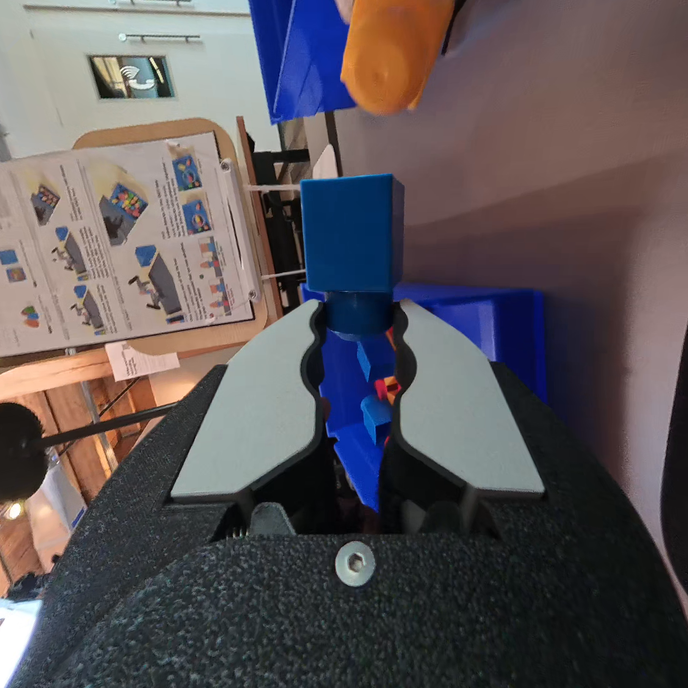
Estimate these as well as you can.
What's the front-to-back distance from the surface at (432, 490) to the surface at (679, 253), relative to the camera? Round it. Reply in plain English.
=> By about 6 centimeters.
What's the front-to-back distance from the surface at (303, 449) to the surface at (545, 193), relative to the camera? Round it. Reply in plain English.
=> By about 11 centimeters.
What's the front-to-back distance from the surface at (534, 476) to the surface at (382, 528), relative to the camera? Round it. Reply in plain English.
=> By about 18 centimeters.
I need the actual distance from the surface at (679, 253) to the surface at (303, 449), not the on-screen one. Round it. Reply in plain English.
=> Around 16 centimeters, point to point.
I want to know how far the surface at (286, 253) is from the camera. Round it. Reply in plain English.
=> 184 centimeters.
